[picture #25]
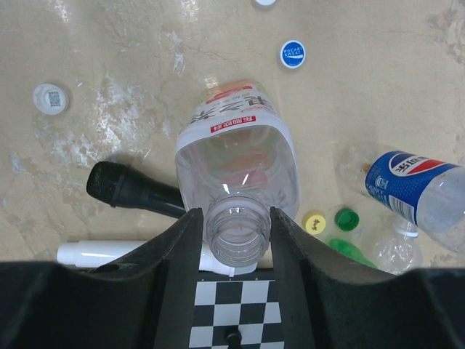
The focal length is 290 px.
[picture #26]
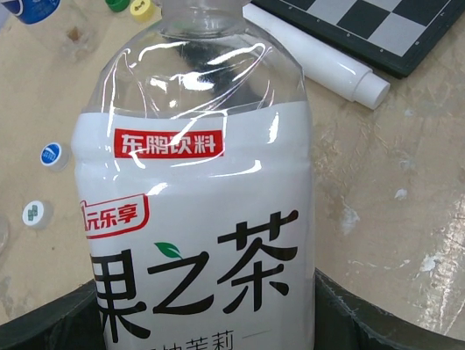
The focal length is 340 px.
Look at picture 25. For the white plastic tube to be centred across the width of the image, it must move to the right.
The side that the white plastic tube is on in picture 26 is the right.
